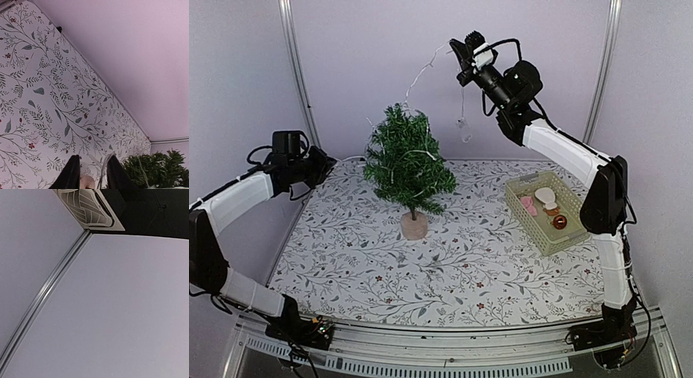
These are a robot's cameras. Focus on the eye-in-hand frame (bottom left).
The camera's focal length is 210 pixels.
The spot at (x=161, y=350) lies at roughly 0.40 m from the camera.
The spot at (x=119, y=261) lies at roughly 0.62 m from the camera.
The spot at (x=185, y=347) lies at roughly 0.37 m from the camera.
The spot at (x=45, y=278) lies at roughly 0.74 m from the camera.
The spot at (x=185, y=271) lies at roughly 0.47 m from the camera.
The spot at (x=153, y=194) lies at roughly 2.75 m from the camera.
